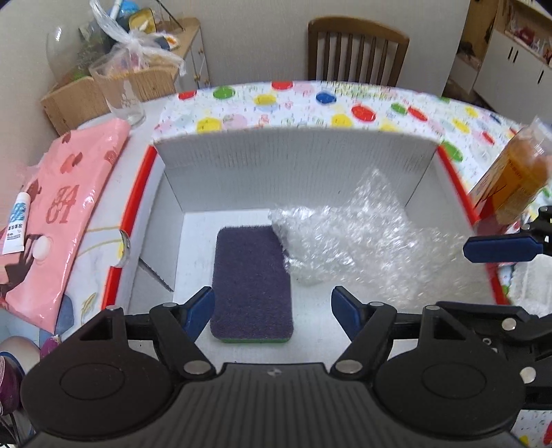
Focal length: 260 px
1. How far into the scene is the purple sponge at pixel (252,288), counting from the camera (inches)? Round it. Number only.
8
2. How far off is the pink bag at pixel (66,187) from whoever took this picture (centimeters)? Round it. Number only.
30
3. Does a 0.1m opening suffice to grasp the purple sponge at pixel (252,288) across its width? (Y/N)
Y.
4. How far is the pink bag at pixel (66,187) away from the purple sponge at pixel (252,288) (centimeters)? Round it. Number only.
34
